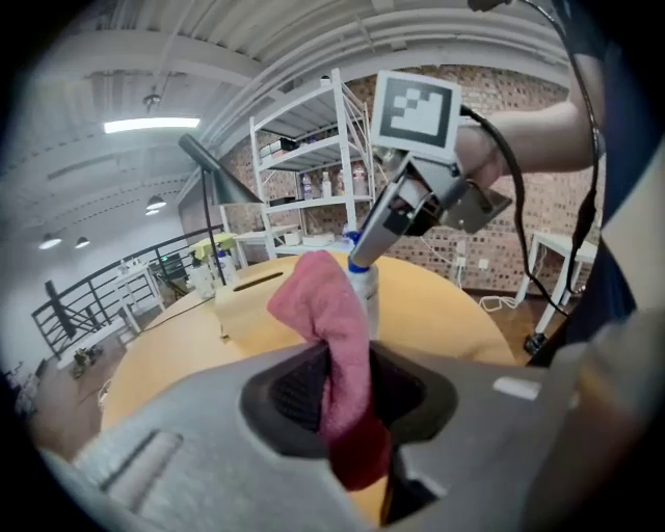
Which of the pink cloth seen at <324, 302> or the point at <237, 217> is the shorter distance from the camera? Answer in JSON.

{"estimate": "pink cloth seen at <324, 302>"}

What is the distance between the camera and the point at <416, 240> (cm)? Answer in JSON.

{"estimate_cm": 137.5}

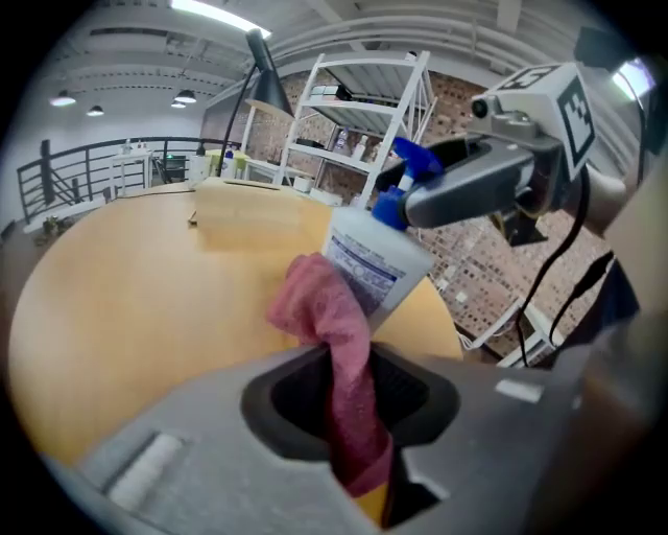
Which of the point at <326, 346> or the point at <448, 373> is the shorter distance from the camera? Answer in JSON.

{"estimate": "point at <448, 373>"}

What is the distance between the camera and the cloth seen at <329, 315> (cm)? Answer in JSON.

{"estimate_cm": 9.4}

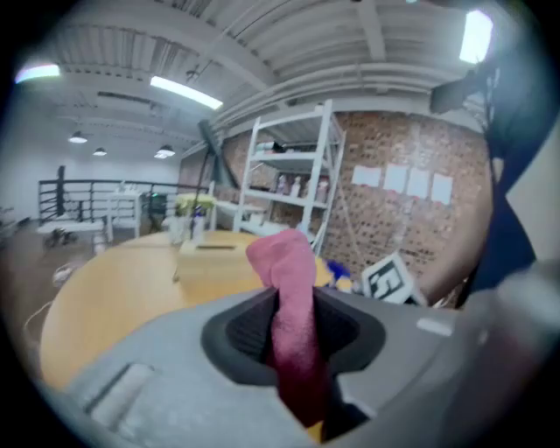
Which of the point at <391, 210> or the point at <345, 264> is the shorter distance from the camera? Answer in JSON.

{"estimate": "point at <391, 210>"}

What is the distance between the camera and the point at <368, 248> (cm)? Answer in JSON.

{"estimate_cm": 127.3}

